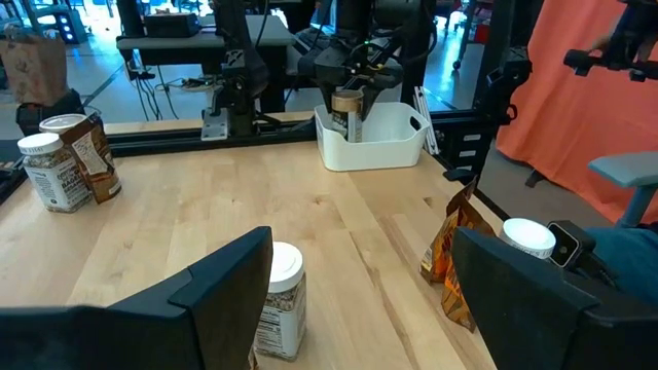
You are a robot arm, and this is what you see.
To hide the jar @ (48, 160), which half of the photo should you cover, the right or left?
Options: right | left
left
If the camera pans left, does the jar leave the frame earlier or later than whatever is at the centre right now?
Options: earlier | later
later
